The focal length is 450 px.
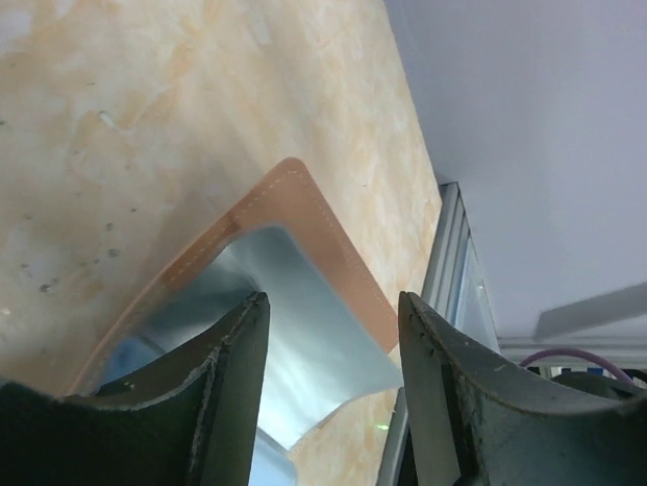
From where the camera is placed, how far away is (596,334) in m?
0.623

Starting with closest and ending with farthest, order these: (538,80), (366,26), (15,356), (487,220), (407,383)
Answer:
(15,356), (407,383), (366,26), (538,80), (487,220)

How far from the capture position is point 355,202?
0.284 m

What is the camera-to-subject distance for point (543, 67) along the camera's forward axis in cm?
43.7

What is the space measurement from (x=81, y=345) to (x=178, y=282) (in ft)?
0.110

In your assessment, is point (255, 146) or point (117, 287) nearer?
point (117, 287)

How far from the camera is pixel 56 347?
4.50 inches

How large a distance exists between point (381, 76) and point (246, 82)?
0.604 ft

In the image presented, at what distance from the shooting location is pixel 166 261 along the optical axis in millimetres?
148

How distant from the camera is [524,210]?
1.779 ft

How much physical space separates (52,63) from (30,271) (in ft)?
0.184

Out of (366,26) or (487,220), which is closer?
(366,26)

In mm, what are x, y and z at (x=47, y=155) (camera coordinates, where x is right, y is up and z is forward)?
(-72, 23, 117)

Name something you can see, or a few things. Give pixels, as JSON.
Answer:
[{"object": "card holder", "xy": [285, 191]}]

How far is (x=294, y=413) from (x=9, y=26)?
0.503 ft

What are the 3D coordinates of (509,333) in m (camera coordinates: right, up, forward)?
(0.284, -0.137, 0.678)

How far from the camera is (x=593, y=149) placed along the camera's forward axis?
471mm

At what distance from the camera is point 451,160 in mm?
530
